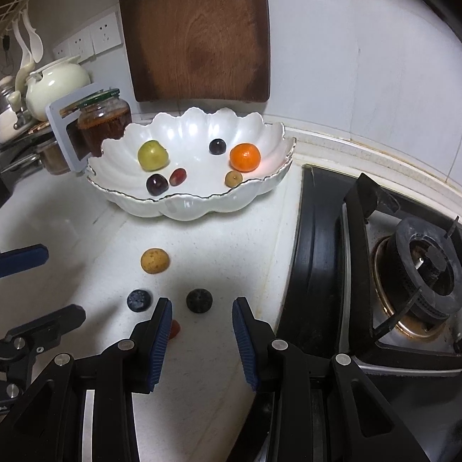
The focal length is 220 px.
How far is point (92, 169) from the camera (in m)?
0.255
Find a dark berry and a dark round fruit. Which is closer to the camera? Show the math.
Dark berry: at (156, 185), depth ≈ 27.4 cm
Dark round fruit: at (199, 299), depth ≈ 18.1 cm
Comparison: 18.1 < 27.4
Answer: dark round fruit
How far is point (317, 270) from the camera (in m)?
0.194
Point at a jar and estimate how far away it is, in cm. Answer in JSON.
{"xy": [105, 117], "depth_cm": 29.9}
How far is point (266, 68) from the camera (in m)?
0.244
